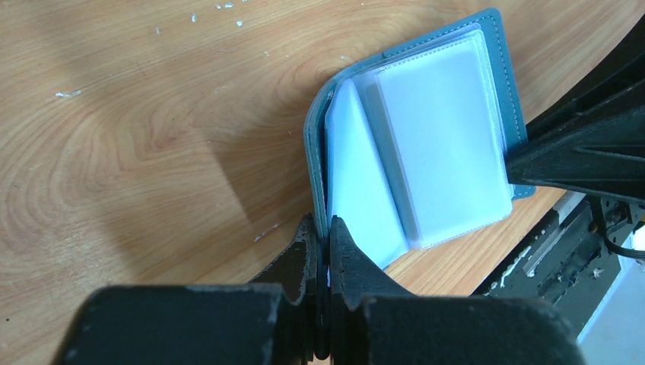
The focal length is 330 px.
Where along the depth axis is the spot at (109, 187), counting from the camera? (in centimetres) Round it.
about 12 cm
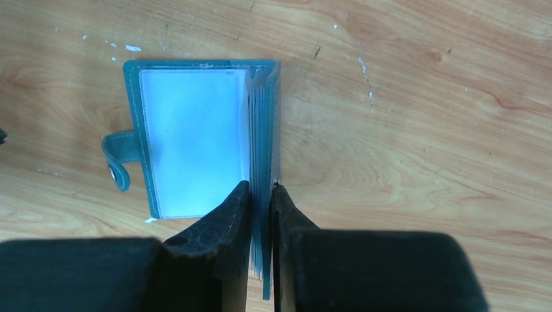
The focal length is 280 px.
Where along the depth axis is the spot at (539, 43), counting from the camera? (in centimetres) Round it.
about 17 cm
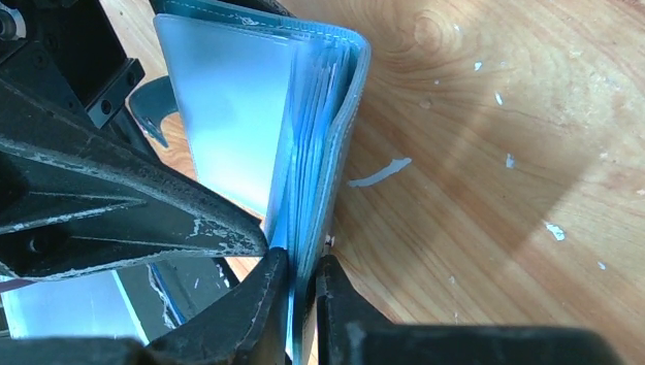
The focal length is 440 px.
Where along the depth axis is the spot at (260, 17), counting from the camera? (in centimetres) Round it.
about 16 cm
